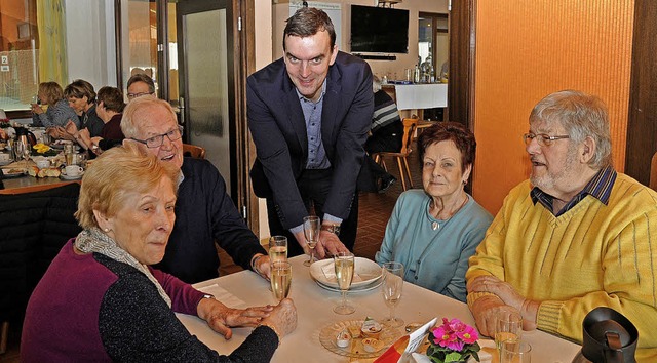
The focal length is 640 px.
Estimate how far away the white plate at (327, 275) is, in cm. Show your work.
Edge pixels: (311, 276), (382, 273)
Physical span ~ 24.1 cm
Apparent span = sqrt((382 - 311)**2 + (276 - 273)**2) = 71 px
Distance from the camera = focal length * physical span / apparent span = 640 * 24.1 / 71 = 217.2 cm
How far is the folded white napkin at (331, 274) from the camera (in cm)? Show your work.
Edge pixels: (323, 274), (360, 276)
Physical span ~ 12.5 cm
Apparent span = sqrt((360 - 323)**2 + (276 - 274)**2) = 37 px
Distance from the camera = focal length * physical span / apparent span = 640 * 12.5 / 37 = 216.2 cm
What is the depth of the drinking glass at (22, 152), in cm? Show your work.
Edge pixels: (19, 140), (19, 161)
Physical span ~ 15.6 cm
Apparent span = 161 - 140 = 21 px
Distance from the camera = focal length * physical span / apparent span = 640 * 15.6 / 21 = 475.4 cm
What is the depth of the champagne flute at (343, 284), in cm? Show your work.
Edge pixels: (344, 253), (344, 315)
Physical span ~ 17.9 cm
Apparent span = 315 - 253 = 62 px
Distance from the camera = focal length * physical span / apparent span = 640 * 17.9 / 62 = 184.8 cm
